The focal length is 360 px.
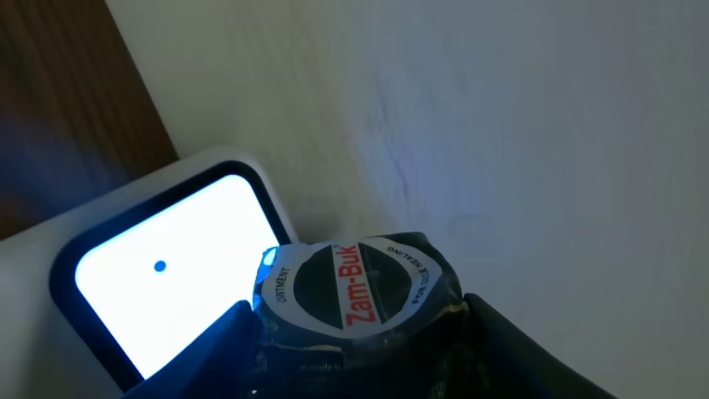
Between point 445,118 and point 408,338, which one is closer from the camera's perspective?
point 408,338

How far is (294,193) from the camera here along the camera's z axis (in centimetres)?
20.9

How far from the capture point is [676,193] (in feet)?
0.529

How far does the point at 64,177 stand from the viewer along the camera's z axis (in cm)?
17.2

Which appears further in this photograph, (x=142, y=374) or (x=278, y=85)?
(x=278, y=85)

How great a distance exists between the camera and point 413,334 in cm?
7.3

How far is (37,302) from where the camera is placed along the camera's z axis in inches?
4.02

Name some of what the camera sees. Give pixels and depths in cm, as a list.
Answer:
- white scanner (76, 321): 11.1 cm
- small round Zam-Buk ointment tin (349, 290): 8.4 cm

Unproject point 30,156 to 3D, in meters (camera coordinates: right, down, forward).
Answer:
(-0.146, -0.019, 0.162)

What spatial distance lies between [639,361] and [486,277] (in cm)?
9.6

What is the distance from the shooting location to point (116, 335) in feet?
0.388

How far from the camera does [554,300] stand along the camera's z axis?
19.3cm

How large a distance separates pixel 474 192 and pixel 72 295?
6.64 inches

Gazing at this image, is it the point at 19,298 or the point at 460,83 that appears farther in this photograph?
the point at 460,83

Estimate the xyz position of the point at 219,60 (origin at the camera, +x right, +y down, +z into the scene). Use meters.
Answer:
(-0.070, -0.073, 0.190)

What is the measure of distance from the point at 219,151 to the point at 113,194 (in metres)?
0.044

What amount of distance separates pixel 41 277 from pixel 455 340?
0.379 ft

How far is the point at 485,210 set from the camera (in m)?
0.184
